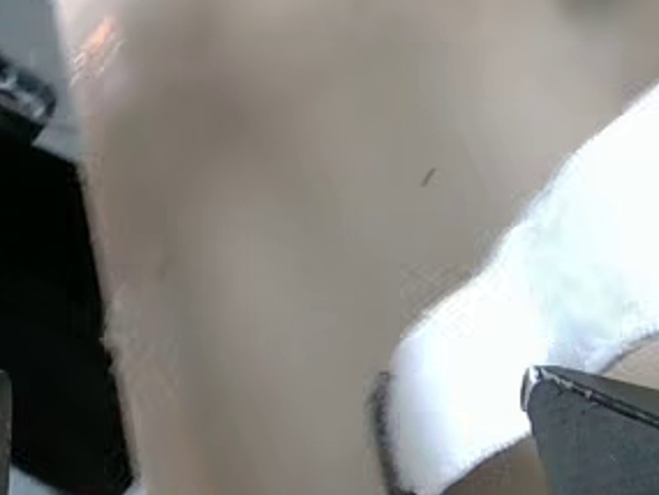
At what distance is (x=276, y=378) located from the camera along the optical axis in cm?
18.6

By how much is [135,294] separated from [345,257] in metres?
0.06

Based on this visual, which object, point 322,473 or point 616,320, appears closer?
point 616,320

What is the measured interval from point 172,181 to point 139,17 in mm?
70

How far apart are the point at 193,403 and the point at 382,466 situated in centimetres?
5.4

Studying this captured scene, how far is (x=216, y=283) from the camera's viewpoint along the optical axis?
208mm

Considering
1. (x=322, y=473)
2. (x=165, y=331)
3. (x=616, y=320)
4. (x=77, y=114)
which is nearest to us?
(x=616, y=320)

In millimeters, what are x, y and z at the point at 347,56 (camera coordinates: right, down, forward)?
(3, -43, 212)

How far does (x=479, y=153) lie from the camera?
0.588 feet

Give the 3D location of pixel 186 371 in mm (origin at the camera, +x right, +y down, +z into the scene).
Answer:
(-33, 28, 203)

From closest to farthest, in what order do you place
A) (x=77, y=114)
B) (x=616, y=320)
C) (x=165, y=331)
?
(x=616, y=320), (x=165, y=331), (x=77, y=114)

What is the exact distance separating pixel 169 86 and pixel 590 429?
184 millimetres

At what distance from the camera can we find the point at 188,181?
0.752ft

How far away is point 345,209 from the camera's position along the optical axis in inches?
7.63

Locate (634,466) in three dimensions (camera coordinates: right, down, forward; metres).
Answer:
(0.027, 0.020, 0.084)

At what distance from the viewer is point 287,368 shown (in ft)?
0.61

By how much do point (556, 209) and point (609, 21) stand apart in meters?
0.07

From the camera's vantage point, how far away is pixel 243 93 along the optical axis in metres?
0.23

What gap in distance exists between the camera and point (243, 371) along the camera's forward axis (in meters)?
0.19

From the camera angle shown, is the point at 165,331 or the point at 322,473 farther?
the point at 165,331

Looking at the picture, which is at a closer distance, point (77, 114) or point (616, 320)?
point (616, 320)

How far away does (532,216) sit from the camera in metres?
0.13

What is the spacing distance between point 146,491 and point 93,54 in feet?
0.49
